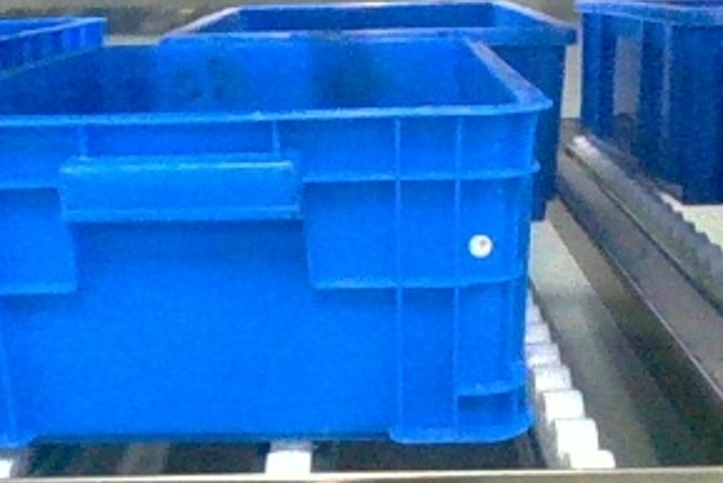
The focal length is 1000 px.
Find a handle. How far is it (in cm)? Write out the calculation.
Position in the image: (106, 188)
Edges: (61, 190), (298, 190)
Apparent span = 298 - 61 = 237 px
Physical span ~ 10.2 cm
Depth = focal length * physical span / apparent span = 1000 * 10.2 / 237 = 43.0 cm
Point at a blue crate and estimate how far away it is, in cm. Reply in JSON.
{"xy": [248, 238], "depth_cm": 44.7}
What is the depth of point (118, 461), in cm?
51.5
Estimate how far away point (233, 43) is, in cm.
83.3
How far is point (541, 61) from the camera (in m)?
0.876
